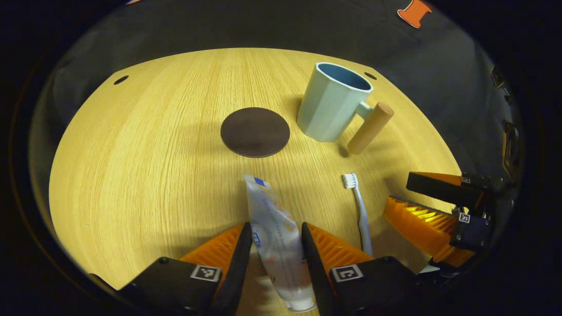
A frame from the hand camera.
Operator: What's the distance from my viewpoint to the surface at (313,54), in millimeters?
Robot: 442 millimeters
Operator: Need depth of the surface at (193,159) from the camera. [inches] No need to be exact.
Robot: 7 inches
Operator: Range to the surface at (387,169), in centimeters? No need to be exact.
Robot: 22 centimeters
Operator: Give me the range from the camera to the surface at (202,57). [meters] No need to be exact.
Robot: 0.32 meters
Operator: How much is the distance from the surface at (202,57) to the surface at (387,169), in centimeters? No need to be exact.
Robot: 51 centimeters
